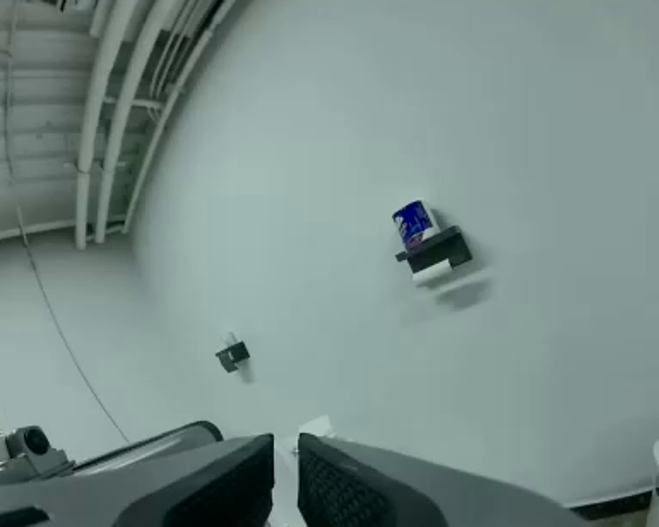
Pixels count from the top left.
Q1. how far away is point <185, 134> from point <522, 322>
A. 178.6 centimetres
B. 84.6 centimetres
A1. A

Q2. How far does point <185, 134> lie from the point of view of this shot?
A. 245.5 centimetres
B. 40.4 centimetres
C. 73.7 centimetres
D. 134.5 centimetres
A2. D

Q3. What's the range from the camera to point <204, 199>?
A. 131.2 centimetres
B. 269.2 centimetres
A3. A

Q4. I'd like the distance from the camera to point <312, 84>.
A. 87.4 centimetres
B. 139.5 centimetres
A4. A

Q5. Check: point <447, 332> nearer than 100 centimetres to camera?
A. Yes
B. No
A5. A

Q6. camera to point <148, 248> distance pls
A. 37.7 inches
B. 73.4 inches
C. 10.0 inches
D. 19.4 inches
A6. B

